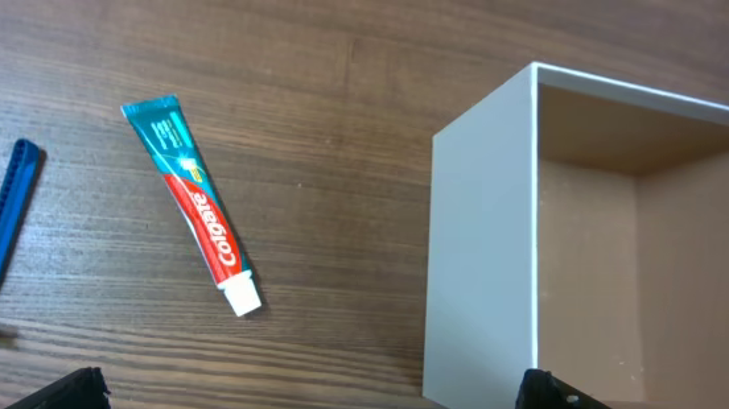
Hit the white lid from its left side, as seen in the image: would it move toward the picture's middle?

Yes

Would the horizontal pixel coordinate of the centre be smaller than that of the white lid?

No

